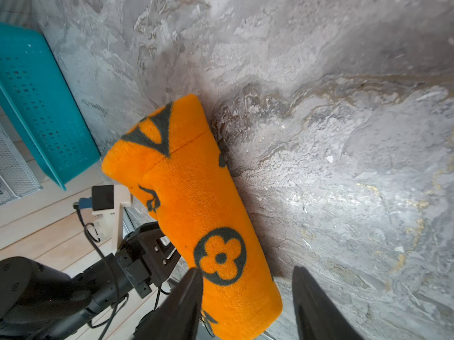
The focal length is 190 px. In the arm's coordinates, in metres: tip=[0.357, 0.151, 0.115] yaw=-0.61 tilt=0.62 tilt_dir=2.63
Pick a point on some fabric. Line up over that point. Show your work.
Fabric: at (166, 160)
Spot straight below the gripper: (320, 180)
Offset right in the picture ~ -0.114 m
Offset up in the picture ~ 0.014 m
Picture right, in the arm's axes = (cos(yaw), sin(yaw)) = (cos(-0.61), sin(-0.61)) = (0.820, -0.573)
Picture up, in the arm's axes = (-sin(yaw), cos(yaw)) = (0.573, 0.820)
Move = offset right * picture right + offset up * picture up = -0.114 * (0.820, -0.573) + 0.014 * (0.573, 0.820) = (-0.085, 0.077) m
New position = tip + move = (0.357, 0.151) + (-0.085, 0.077) = (0.272, 0.228) m
Distance to move = sqrt((-0.085)**2 + 0.077**2) = 0.115 m
Already lined up (within 0.02 m)? 0.115 >= 0.02, so no
